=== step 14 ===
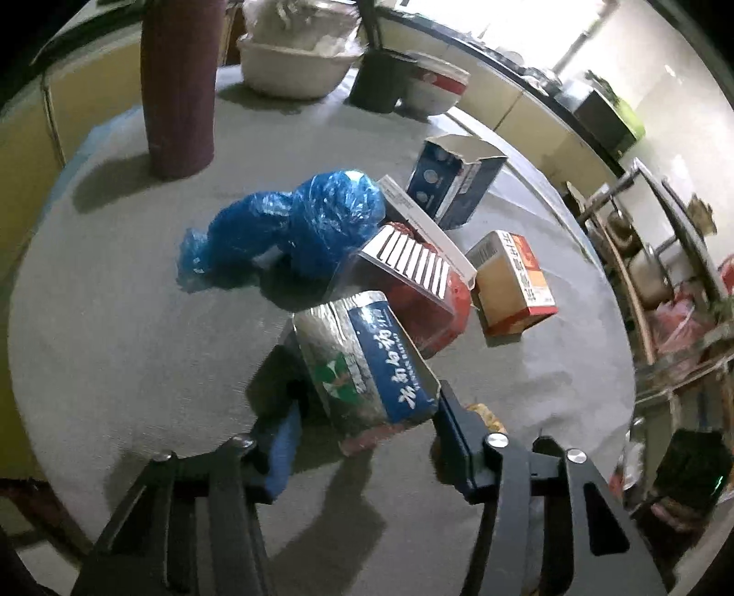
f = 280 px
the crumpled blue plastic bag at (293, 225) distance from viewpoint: 14 cm.
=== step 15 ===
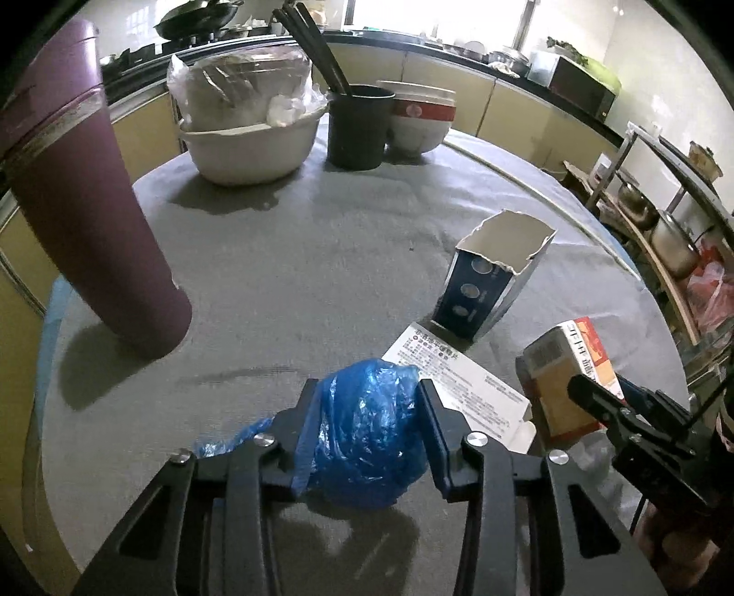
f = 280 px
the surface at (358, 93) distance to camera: 28 cm.
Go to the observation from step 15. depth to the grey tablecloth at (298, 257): 23 cm.
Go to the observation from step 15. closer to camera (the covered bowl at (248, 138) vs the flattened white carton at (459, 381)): The flattened white carton.
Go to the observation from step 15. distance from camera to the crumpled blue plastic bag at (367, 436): 10 cm.
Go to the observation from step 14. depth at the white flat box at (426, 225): 19 cm.
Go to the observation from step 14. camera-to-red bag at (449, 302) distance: 12 cm.
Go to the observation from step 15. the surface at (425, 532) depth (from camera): 13 cm.
